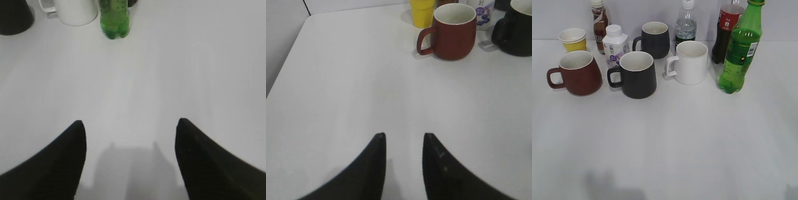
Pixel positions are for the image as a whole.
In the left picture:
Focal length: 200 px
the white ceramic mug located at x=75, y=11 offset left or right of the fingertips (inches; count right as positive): -4.1
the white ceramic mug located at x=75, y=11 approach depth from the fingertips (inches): 13.3
